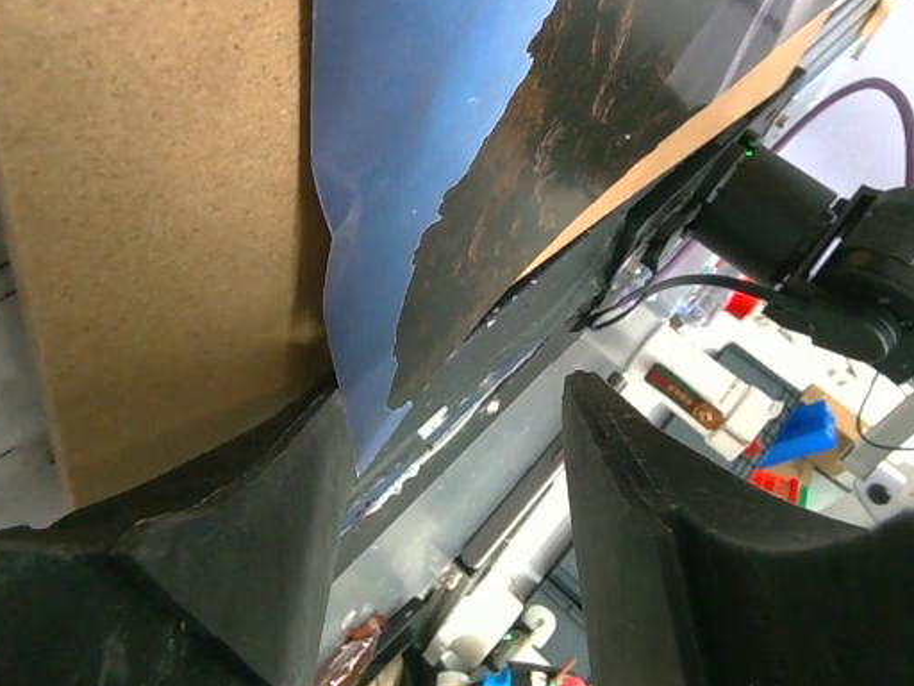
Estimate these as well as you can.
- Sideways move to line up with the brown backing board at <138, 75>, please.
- Left: 2.8 centimeters
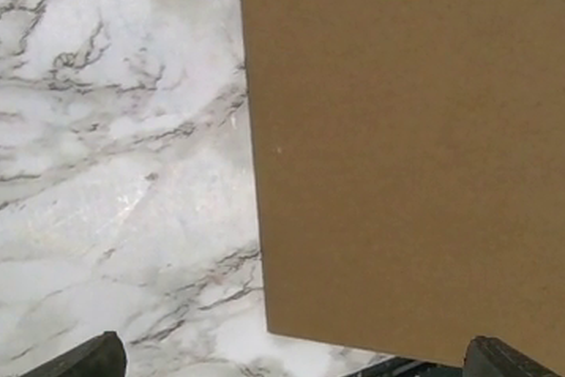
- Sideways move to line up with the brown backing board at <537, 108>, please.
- Right: 9.6 centimeters
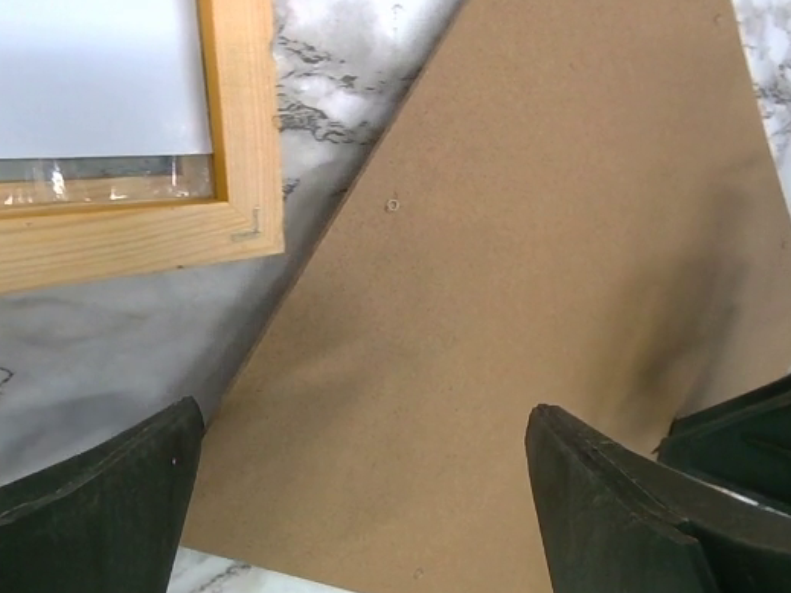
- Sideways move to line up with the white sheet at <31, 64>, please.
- Left: 7.0 centimeters
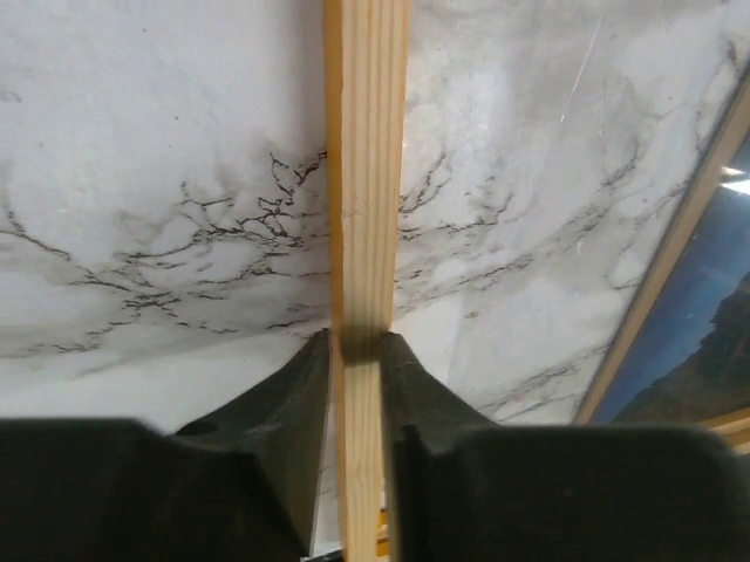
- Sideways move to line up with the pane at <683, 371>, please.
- Right: 18.1 centimeters
